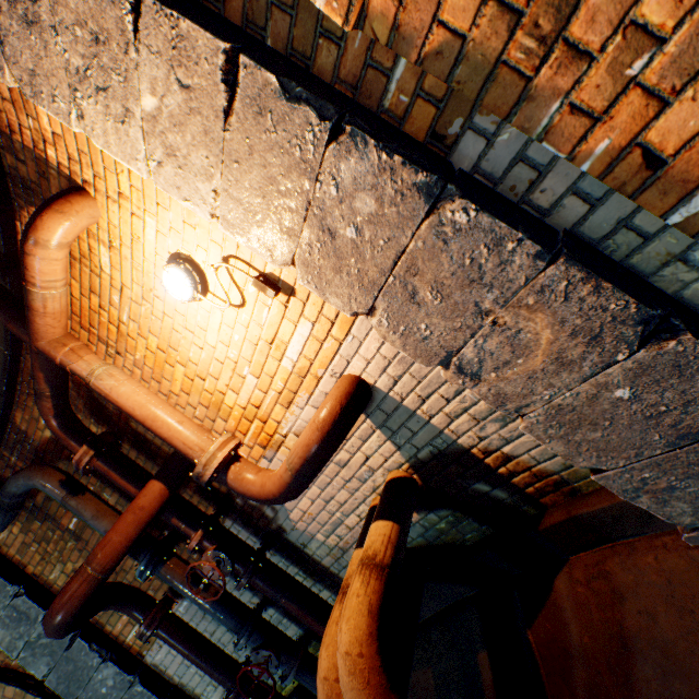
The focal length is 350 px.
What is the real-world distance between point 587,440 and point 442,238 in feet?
3.17

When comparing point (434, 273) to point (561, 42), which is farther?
point (434, 273)

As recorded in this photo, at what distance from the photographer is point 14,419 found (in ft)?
11.8

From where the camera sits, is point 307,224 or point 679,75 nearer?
point 679,75

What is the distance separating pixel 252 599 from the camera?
344cm

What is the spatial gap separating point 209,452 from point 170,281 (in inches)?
43.3

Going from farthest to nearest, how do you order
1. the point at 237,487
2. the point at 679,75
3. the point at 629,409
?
the point at 237,487, the point at 629,409, the point at 679,75

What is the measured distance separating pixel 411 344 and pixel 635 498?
3.59 feet

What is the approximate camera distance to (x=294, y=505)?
2877 mm

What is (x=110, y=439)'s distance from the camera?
9.81ft

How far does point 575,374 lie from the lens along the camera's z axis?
3.94 ft

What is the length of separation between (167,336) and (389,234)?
199 cm

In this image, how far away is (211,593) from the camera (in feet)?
10.2

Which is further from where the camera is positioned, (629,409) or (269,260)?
(269,260)

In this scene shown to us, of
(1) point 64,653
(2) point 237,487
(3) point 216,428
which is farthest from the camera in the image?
(1) point 64,653

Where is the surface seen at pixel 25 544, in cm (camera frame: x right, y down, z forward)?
(-359, 216, 387)

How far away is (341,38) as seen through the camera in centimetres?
107

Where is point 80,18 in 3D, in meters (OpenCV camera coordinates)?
(-0.95, -1.17, 1.24)

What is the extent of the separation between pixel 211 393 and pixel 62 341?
1042mm

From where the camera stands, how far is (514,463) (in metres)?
1.87

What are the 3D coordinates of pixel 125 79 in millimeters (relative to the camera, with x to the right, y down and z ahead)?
(-840, -1011, 1308)

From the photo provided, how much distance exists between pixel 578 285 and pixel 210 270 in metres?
1.81

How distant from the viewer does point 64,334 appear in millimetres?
2461
